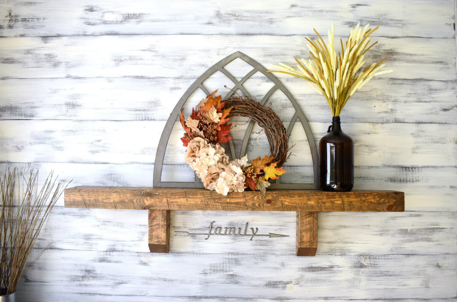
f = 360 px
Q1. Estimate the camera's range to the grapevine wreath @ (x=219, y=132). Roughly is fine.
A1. That's 151 cm.

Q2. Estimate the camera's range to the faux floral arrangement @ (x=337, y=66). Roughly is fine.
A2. That's 156 cm.

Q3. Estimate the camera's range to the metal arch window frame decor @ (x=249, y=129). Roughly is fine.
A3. That's 157 cm.

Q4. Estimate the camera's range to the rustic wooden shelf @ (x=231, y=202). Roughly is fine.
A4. That's 141 cm.

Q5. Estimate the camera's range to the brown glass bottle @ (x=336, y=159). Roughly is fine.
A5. That's 143 cm.

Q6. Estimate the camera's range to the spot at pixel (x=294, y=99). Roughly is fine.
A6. That's 158 cm.

